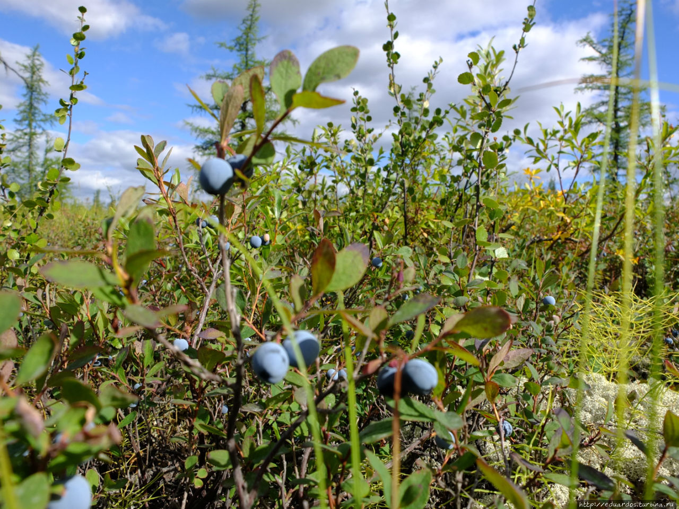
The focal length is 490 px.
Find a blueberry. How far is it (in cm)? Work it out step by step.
Pixel: (270, 362)
Edges: (267, 342), (275, 383)
Size in the image = √((275 - 267)² + (383 - 342)²) = 42 px
Real size ≈ 1.1 cm
Depth = focal length × real size / size in the image = 490 × 1.1 / 42 = 12.8 cm
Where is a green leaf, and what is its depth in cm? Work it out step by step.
Pixel: (78, 274)
Edges: (40, 269), (118, 279)
Size in the image = √((118 - 40)² + (279 - 269)²) = 79 px
Real size ≈ 1.9 cm
Depth = focal length × real size / size in the image = 490 × 1.9 / 79 = 11.8 cm
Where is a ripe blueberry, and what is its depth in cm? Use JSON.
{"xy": [419, 377], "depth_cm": 12.8}
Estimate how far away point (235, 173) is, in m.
0.131
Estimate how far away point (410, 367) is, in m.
0.130
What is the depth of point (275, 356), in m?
0.130
